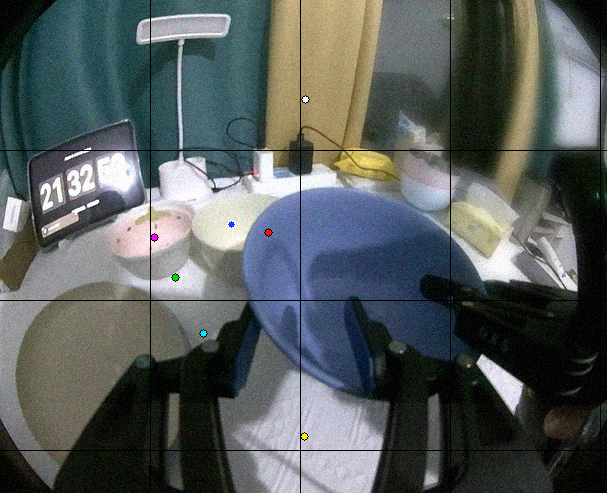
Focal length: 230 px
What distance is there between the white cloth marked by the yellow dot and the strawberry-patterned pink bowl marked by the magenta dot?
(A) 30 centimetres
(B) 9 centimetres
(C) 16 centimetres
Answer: A
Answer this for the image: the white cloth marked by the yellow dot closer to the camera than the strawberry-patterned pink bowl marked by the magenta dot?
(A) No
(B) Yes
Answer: B
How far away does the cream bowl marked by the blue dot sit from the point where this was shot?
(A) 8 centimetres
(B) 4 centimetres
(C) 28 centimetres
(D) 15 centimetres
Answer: C
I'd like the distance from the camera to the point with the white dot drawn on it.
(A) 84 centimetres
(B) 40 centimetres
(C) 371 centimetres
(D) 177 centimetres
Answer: B
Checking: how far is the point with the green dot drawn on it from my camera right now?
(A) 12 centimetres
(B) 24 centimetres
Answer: B
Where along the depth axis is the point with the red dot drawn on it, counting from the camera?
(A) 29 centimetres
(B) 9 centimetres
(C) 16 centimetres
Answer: C
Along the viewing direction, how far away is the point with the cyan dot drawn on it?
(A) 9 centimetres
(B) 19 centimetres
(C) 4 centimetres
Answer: B
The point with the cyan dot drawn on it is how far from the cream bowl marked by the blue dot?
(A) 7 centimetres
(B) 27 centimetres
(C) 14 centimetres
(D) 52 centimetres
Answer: C
